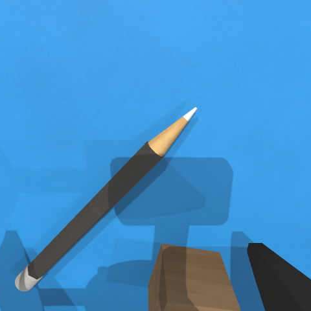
From this vantage point, how far off is the cube @ (190, 281)? Give it in inches. A rough figure will do. Digits only.
4
distance camera the pencil @ (101, 202)
Give it in inches. A rough figure will do. Digits only.
4
What's the range from the camera to the surface at (63, 120)? Give it in inches. A rough figure will do. Digits only.
4
What is the depth value of the surface at (125, 186)? Give it in inches. A rough figure will do. Digits only.
4
Can you tell how far the surface at (16, 123) is from the camera? Give it in inches. A rough figure will do. Digits only.
3
Let me know the depth of the surface at (33, 213). Give it in inches. A rough figure will do. Digits only.
4
From the camera, how far is the surface at (120, 283)? Give it in inches. A rough figure will do. Digits only.
5
Judge whether the surface at (257, 202) lies more than 2 in away from the camera.
yes
